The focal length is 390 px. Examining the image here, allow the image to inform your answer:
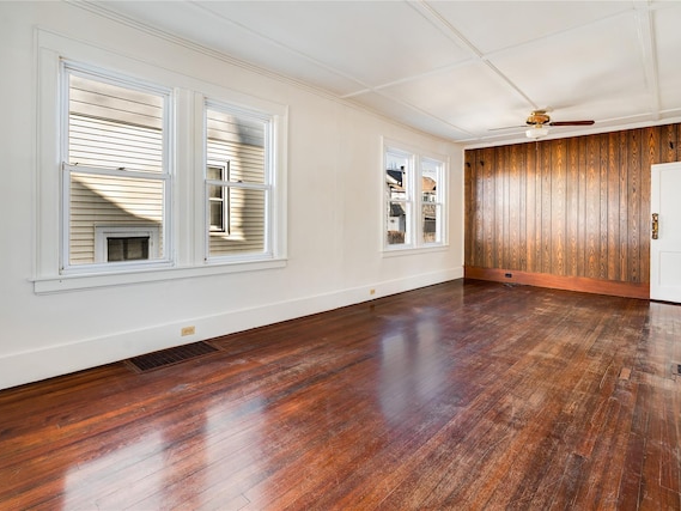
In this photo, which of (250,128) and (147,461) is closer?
(147,461)

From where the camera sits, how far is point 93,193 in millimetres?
3229

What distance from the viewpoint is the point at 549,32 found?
10.5ft

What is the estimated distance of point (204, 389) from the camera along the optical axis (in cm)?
272

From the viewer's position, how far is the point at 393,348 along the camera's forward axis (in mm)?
3565

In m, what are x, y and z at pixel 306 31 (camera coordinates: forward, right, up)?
(3.32, -0.28, 1.92)

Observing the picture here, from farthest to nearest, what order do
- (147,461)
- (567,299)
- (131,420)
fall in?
(567,299) → (131,420) → (147,461)

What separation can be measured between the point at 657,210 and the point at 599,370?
13.4 ft

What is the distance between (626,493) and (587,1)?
10.4 feet

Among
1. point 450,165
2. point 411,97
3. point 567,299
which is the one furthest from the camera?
point 450,165

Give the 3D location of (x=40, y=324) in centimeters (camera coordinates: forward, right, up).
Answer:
(288, -217, -50)

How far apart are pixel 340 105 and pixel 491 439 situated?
14.2 feet

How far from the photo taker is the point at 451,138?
7094 mm

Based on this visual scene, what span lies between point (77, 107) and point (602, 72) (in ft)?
16.3

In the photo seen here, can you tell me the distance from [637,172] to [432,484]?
645 cm

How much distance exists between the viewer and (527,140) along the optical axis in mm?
7034

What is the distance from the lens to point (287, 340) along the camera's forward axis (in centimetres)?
382

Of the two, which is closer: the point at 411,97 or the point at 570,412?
the point at 570,412

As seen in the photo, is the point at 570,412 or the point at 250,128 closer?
the point at 570,412

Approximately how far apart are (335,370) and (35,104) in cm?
290

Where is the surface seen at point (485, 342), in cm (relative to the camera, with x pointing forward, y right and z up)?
(369, 141, -85)

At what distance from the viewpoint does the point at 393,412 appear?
236cm

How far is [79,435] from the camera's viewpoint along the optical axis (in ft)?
7.06
